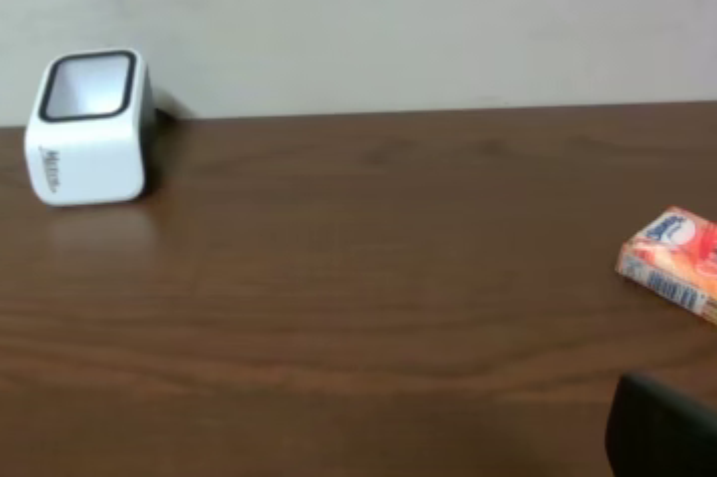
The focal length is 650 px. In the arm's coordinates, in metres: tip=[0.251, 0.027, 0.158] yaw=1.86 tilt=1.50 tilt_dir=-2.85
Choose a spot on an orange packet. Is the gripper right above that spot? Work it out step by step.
Orange packet: at (691, 269)
Going straight down, the gripper lands: below the image
Gap right in the image ≈ 0.211 m
Gap up in the image ≈ 0.215 m
Image right, in the arm's axes = (cos(yaw), sin(yaw)) = (cos(1.86), sin(1.86)) = (-0.285, 0.958)
Image up, in the arm's axes = (-sin(yaw), cos(yaw)) = (-0.958, -0.285)
Move = gap right × image right + gap up × image up = 0.211 × (-0.285, 0.958) + 0.215 × (-0.958, -0.285) = (-0.266, 0.141) m
Target = tip + move = (0.251, 0.027) + (-0.266, 0.141) = (-0.015, 0.168) m
Distance to move = √((-0.266)² + 0.141²) = 0.301 m
Lined up (within 0.02 m)? 0.301 ≥ 0.02, so no
